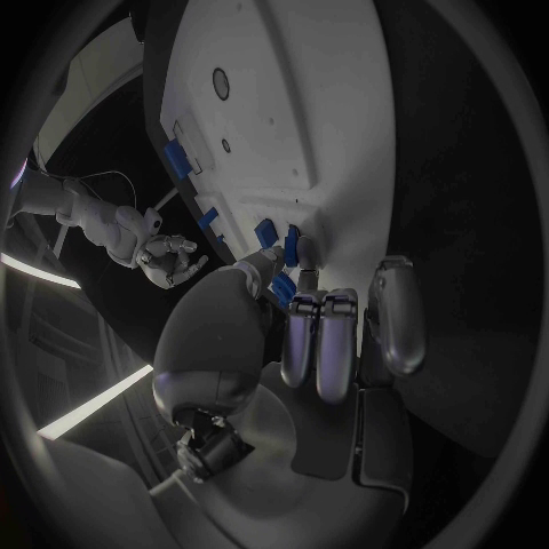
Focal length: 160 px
the depth at the point at (265, 243)? I need it in cm. Round it.
16
I want to know how far the small blue peg at (287, 245) is from the camera. I need it in cm. Round it.
13
What's the depth to the point at (182, 159)? I need it in cm. Round it.
22
how far is it the point at (328, 253) to the small blue peg at (287, 245)
I need it in cm. Round it.
4
Compute the norm of the vector from the point at (265, 243) to the point at (182, 159). I need it in cm. Round it.
22
Which object lies further away from the lens, the point at (367, 196) or the point at (267, 149)?
point at (267, 149)
